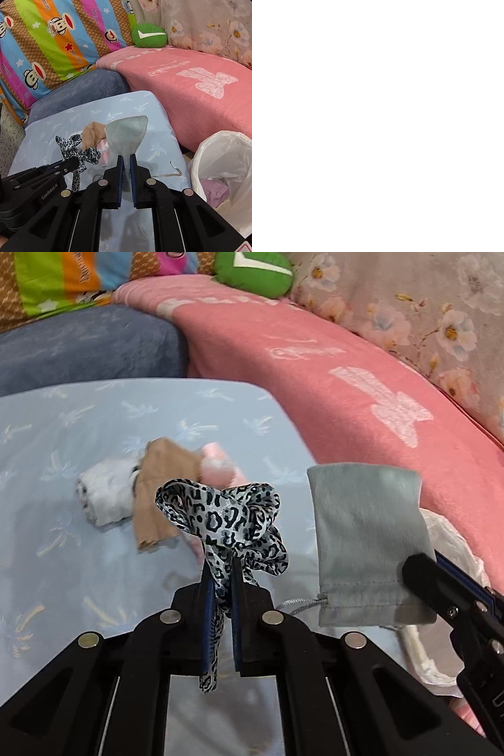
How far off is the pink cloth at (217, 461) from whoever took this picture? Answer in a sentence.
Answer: The z-distance from the camera to the pink cloth at (217, 461) is 23.5 centimeters.
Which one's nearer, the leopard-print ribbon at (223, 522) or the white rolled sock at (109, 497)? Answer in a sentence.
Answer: Between the white rolled sock at (109, 497) and the leopard-print ribbon at (223, 522), the nearer to the camera turns out to be the leopard-print ribbon.
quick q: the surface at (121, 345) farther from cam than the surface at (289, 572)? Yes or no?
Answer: yes
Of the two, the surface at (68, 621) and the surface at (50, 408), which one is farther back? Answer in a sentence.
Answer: Comparing how far the surface at (68, 621) and the surface at (50, 408) are from the camera, the farther is the surface at (50, 408).
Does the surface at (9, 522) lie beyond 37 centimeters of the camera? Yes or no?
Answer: no
